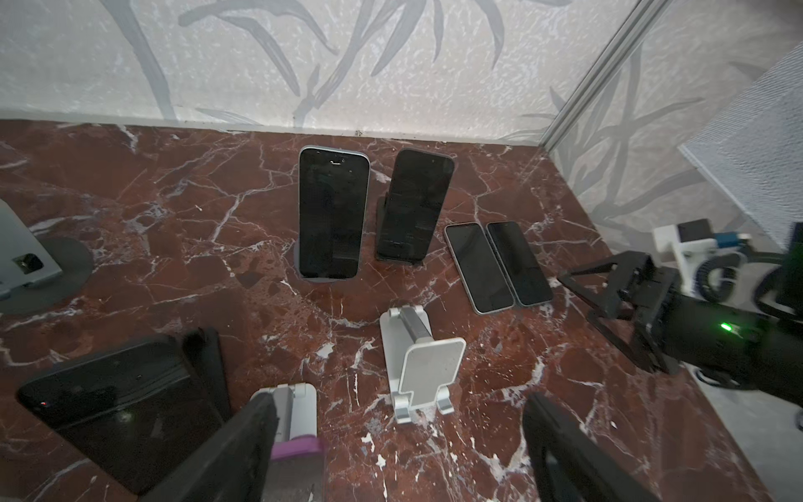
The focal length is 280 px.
If the next step is grabbing the phone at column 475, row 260, which way, left or right in the camera image, should the gripper head?

right

Judged from the camera's view, is the sentence 'the phone is not on the gripper's right' false or true?

false

If this photo were printed and then turned round through a full circle, which side would the round-based stand at column 79, row 270 be on, right or left?

left

